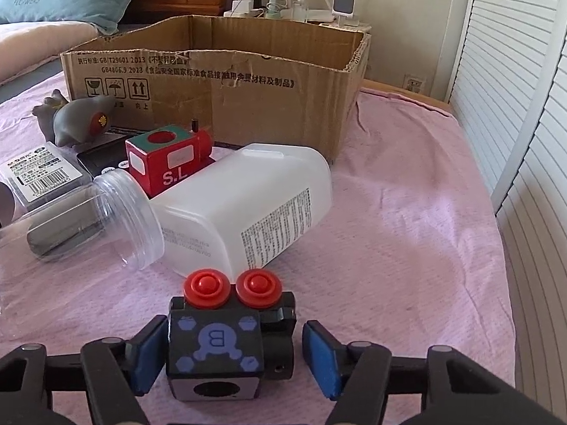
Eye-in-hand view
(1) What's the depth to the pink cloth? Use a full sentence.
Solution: The pink cloth sits 21.2cm from the camera.
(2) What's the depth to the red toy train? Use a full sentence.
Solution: The red toy train sits 20.2cm from the camera.
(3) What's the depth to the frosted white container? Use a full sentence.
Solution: The frosted white container sits 16.4cm from the camera.
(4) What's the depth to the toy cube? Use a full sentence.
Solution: The toy cube sits 11.9cm from the camera.
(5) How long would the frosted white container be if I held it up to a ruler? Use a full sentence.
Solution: The longest side of the frosted white container is approximately 10.1cm.
